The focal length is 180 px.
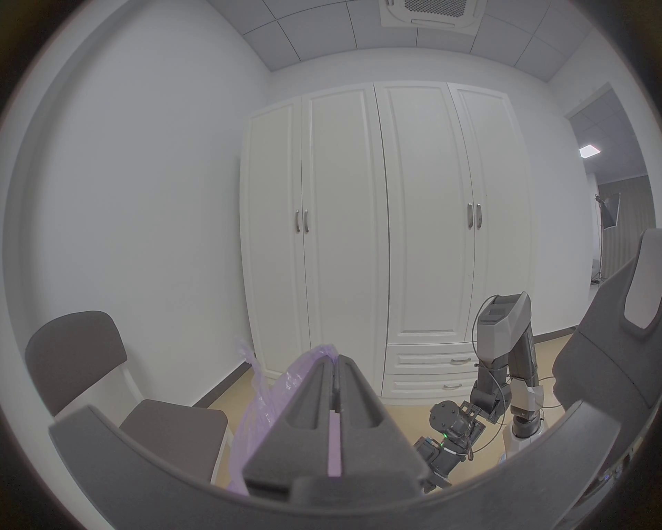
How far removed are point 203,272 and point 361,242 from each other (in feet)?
2.954

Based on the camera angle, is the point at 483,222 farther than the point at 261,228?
No

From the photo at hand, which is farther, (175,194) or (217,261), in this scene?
(217,261)

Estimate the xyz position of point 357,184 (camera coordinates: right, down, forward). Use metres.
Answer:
(0.123, -0.365, 0.762)

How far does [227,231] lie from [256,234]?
343mm

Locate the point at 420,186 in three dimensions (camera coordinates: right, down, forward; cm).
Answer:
(39.7, -34.7, 69.4)

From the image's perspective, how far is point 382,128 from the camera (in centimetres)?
69.4

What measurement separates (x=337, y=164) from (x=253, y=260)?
2.185 ft

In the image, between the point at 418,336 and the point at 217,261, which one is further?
the point at 217,261

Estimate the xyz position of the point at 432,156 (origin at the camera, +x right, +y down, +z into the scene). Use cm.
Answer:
(46.2, -49.3, 65.8)

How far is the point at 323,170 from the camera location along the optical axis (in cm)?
79.1

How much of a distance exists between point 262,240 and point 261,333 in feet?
1.812

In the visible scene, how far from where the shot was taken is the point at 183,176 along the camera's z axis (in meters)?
0.725

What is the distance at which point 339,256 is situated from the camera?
0.824 meters

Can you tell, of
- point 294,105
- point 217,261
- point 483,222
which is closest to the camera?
point 483,222

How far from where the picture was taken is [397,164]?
2.316 feet

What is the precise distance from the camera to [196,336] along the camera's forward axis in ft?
2.713

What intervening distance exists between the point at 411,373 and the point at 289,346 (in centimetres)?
68.6

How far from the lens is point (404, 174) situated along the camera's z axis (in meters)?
0.704

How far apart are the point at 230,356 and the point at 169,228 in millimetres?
901

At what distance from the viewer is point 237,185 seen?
1144 millimetres

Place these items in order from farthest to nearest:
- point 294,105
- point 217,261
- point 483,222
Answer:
point 217,261, point 294,105, point 483,222

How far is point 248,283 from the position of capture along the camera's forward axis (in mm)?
970
